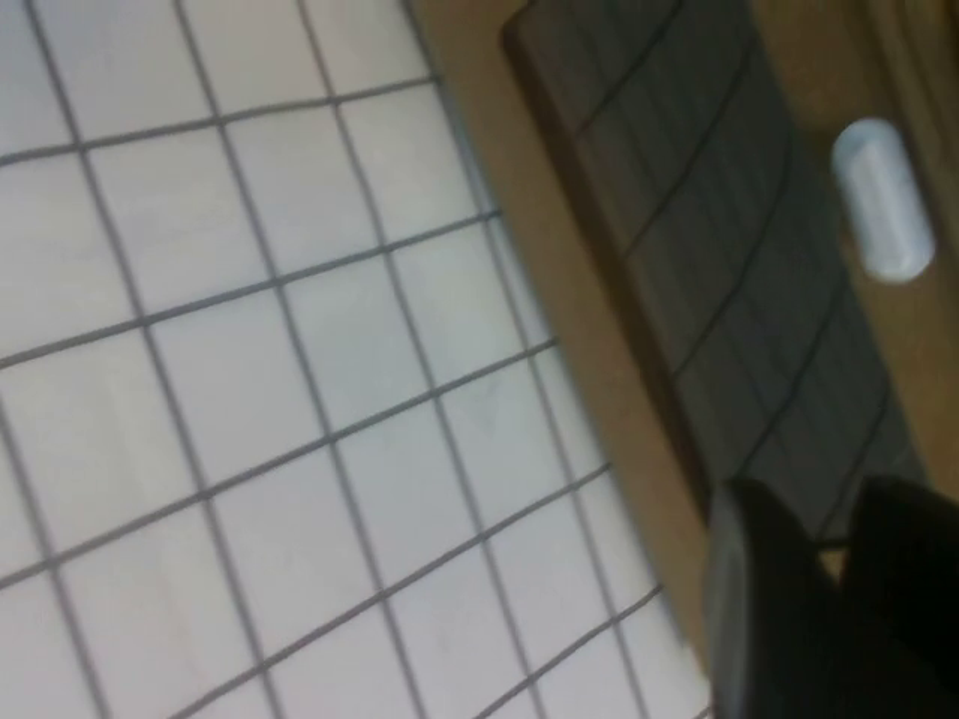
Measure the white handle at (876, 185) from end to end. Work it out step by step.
Real size ≈ 4.0 cm
Edges: (856, 122), (908, 281)
Size in pixels = sqrt((908 - 856)^2 + (281 - 122)^2) = 167 px
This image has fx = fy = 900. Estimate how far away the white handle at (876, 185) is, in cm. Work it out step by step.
Distance = focal length * real size / size in pixels = 900 * 4.0 / 167 = 21.6 cm
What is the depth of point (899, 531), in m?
0.101
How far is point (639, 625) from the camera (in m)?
0.335
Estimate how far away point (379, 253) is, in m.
0.303
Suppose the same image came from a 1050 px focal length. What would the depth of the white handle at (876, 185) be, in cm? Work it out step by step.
Distance = focal length * real size / size in pixels = 1050 * 4.0 / 167 = 25.1 cm
